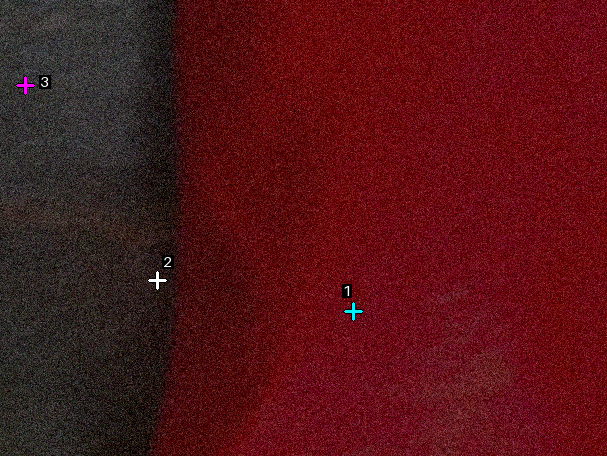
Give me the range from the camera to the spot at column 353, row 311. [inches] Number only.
4.2
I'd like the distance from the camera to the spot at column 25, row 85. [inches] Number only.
3.2
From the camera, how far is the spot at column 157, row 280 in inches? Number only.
3.7
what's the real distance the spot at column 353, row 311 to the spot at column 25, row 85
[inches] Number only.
2.1
